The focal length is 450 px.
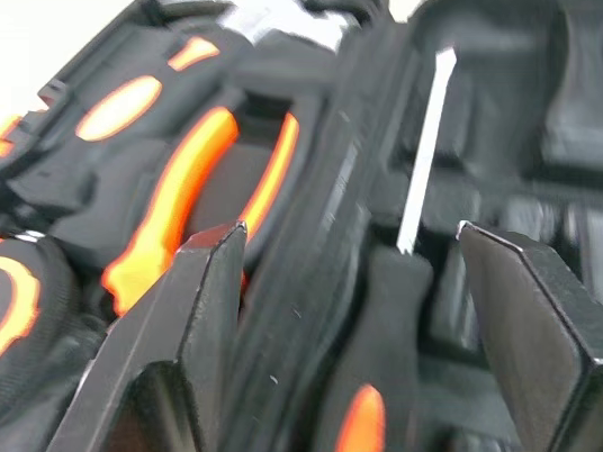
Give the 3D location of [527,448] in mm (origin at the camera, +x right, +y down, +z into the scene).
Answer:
(37, 36, 71)

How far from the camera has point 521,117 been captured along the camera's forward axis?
0.16 metres

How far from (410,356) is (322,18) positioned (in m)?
0.15

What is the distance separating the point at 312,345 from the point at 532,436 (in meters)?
0.06

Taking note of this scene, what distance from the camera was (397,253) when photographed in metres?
0.13

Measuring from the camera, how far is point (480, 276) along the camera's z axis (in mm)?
99

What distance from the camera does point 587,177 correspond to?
0.455ft

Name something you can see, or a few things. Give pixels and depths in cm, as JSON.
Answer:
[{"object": "black-orange screwdriver", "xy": [421, 152], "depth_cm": 15.1}]

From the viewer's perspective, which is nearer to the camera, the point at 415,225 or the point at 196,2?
the point at 415,225

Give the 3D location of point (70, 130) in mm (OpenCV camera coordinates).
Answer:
(-95, -39, 183)

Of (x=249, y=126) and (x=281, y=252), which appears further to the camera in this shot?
(x=249, y=126)

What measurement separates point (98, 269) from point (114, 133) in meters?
0.06

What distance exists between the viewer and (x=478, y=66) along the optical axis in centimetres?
17.6

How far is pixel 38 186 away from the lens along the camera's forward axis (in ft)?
0.56

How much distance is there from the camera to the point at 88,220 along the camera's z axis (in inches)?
6.14

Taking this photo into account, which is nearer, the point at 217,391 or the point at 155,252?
the point at 217,391

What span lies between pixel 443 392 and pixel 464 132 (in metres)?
0.09

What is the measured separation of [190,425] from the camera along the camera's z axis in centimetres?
6.6
